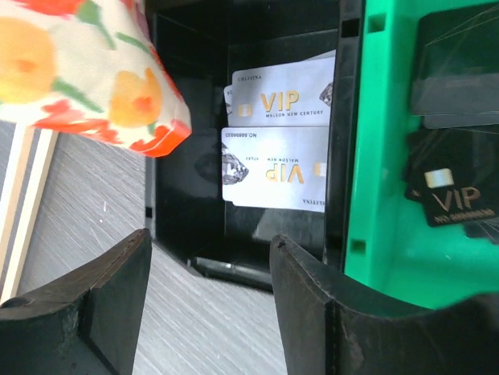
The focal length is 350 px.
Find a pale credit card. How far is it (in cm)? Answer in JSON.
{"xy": [273, 173], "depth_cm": 23.7}
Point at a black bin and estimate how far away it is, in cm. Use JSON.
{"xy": [216, 36], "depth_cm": 23.6}
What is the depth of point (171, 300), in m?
0.316
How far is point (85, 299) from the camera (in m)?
0.077
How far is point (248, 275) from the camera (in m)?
0.220
